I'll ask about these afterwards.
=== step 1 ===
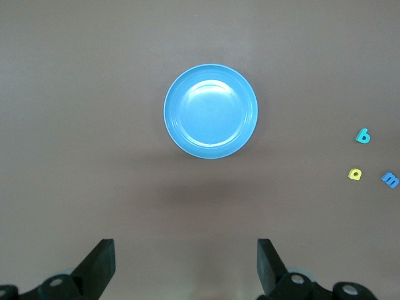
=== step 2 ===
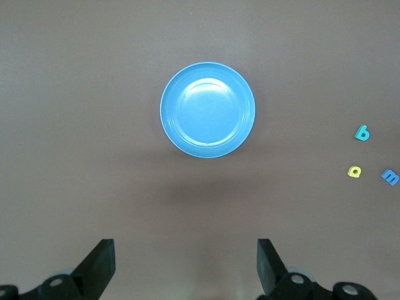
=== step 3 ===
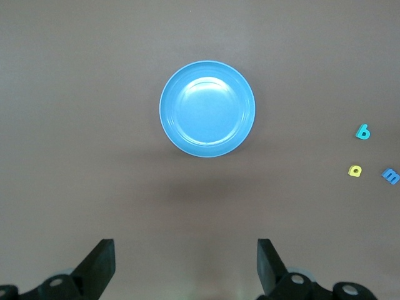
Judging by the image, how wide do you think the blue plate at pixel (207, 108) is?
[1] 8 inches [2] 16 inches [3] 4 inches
[1]
